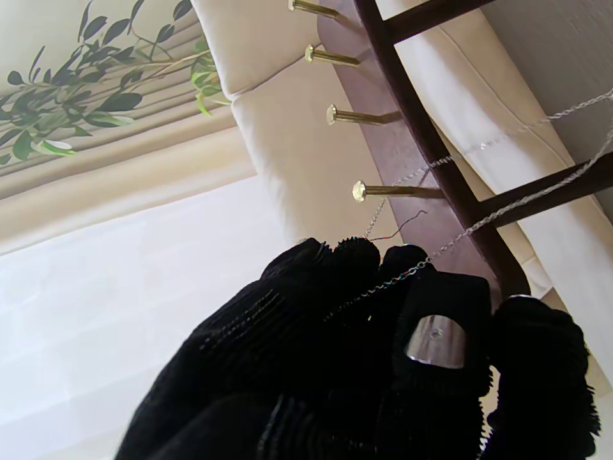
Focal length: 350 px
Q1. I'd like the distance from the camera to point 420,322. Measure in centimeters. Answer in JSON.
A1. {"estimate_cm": 7.1}

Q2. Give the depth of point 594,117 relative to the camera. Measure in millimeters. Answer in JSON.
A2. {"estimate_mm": 273}

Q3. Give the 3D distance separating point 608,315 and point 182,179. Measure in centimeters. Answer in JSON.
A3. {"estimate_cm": 43.0}

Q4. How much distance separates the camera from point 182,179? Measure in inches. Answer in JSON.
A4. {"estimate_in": 15.8}

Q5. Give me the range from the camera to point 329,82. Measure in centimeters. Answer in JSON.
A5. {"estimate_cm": 44.0}

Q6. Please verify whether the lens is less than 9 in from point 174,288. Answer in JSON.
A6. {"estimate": false}

